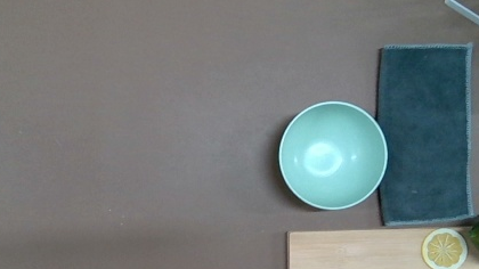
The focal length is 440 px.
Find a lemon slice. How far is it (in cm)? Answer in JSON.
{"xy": [443, 246], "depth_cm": 58.0}
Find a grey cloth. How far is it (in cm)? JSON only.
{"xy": [423, 108], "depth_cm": 58.6}
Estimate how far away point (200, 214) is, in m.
0.601
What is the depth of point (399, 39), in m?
0.588
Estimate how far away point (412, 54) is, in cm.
58.5
